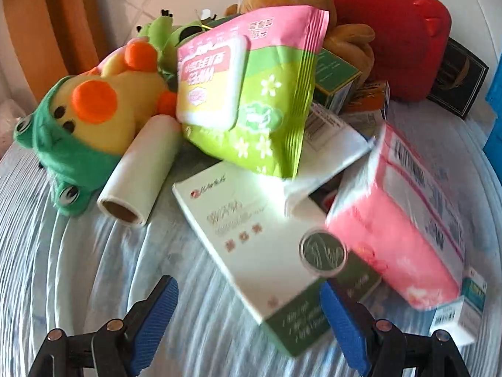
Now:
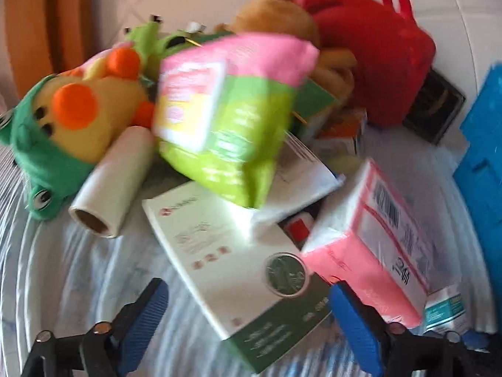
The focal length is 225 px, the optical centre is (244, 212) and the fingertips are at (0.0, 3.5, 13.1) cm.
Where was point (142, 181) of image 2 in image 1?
[169, 168]
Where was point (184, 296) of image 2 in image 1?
[217, 279]
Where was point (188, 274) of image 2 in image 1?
[220, 256]
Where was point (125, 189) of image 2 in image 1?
[152, 177]
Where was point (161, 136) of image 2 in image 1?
[185, 121]
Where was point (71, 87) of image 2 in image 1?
[87, 84]
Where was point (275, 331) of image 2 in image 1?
[313, 313]
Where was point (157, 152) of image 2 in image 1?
[182, 138]
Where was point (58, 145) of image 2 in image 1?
[81, 140]
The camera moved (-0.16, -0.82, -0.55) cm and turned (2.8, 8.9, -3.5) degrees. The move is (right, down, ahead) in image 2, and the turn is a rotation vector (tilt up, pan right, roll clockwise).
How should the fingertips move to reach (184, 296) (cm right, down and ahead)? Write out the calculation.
Match in image 1: (217, 279)
Lens distortion: small
With the camera's turn undone = (217, 279) rotated by (-2.8, -8.9, 3.5) degrees = (175, 291)
Shift in x = 175 - 184 = -9 px, too small to triangulate
Estimated depth ≈ 15.5 cm
Right of the camera ≈ -4.5 cm
Down from the camera ≈ 6.3 cm
Offset = (right, down, depth) - fingertips = (-4.5, 6.3, 15.5) - (0.0, 3.5, 13.1) = (-4.5, 2.8, 2.4) cm
Would the fingertips close on that exact spot? no
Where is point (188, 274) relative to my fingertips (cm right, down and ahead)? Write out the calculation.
Match in image 1: (220, 256)
Lens distortion: small
With the camera's turn undone = (220, 256) rotated by (-2.8, -8.9, 3.5) degrees = (180, 266)
Shift in x = 180 - 188 = -8 px, too small to triangulate
Estimated depth ≈ 14.0 cm
Right of the camera ≈ -3.7 cm
Down from the camera ≈ 4.1 cm
Offset = (right, down, depth) - fingertips = (-3.7, 4.1, 14.0) - (0.0, 3.5, 13.1) = (-3.7, 0.6, 0.9) cm
Would the fingertips close on that exact spot? maybe
